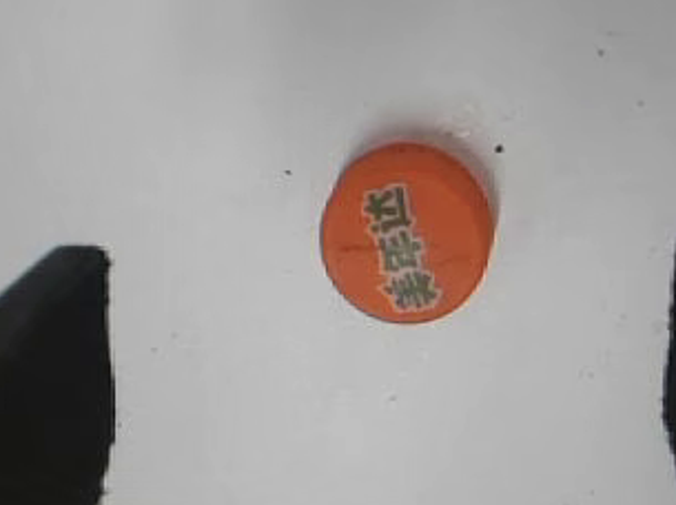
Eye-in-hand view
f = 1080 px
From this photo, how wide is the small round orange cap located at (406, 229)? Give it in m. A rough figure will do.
0.03 meters.
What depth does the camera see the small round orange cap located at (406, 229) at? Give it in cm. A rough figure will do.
18 centimeters.
